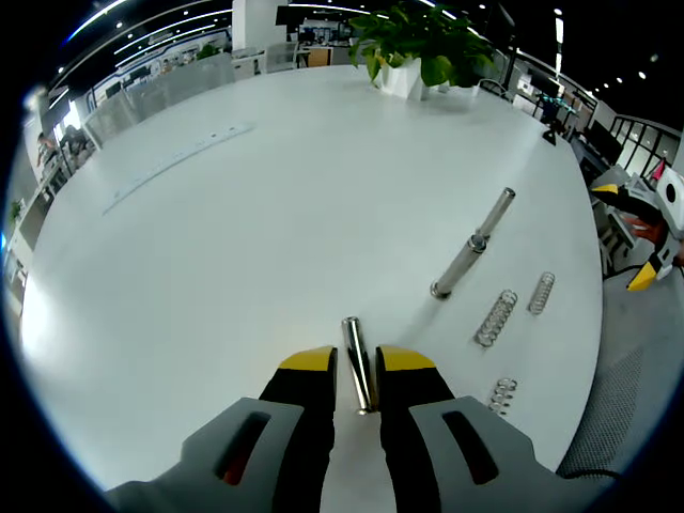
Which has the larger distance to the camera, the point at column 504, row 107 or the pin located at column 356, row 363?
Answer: The point at column 504, row 107.
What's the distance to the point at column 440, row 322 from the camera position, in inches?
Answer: 5.6 in.
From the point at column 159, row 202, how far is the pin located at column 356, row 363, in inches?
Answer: 10.8 in.
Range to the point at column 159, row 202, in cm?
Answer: 19.5 cm.
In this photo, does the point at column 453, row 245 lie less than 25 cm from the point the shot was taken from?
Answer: Yep.
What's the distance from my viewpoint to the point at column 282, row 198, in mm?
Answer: 205 mm.
